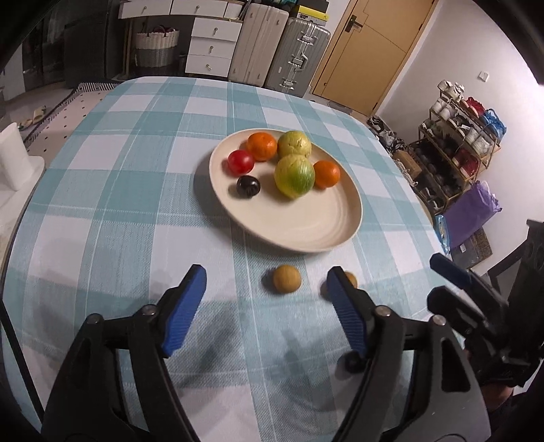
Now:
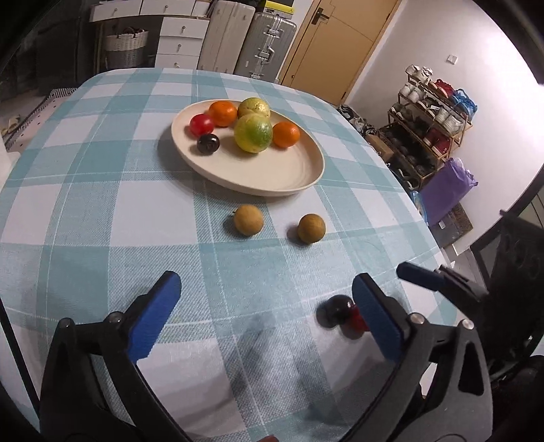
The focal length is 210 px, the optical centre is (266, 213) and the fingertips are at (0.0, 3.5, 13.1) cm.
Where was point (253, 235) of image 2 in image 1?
[289, 293]
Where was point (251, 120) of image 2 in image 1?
[294, 165]
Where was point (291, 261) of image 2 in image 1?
[321, 316]
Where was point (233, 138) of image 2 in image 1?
[272, 178]
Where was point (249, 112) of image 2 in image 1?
[291, 151]
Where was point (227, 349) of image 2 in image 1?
[258, 393]
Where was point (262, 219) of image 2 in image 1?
[300, 279]
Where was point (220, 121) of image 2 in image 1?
[260, 157]
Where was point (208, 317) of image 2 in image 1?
[244, 367]
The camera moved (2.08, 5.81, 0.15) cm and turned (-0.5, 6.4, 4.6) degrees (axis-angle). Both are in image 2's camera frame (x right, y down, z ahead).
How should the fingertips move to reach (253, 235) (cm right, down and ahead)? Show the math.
Match in image 1: (289, 293)
Lens distortion: too large to triangulate
Depth by eye ≈ 20.5 cm
Right of the camera = (x − centre x) × depth / focal length = (253 − 266) × 20.5 / 210 = -1.3 cm
Down from the camera = (y − centre y) × depth / focal length = (235 − 213) × 20.5 / 210 = 2.1 cm
Offset = (right, down, depth) − fingertips = (-1.3, 2.1, 20.5) − (0.0, 3.5, 13.1) = (-1.3, -1.4, 7.4) cm
Between the fingers? no
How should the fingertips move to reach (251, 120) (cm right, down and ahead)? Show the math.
Match in image 1: (294, 165)
Lens distortion: too large to triangulate
Depth by eye ≈ 25.6 cm
Right of the camera ≈ -2.0 cm
Down from the camera ≈ -12.2 cm
Offset = (right, down, depth) − fingertips = (-2.0, -12.2, 25.6) − (0.0, 3.5, 13.1) = (-2.0, -15.7, 12.5) cm
Between the fingers? no
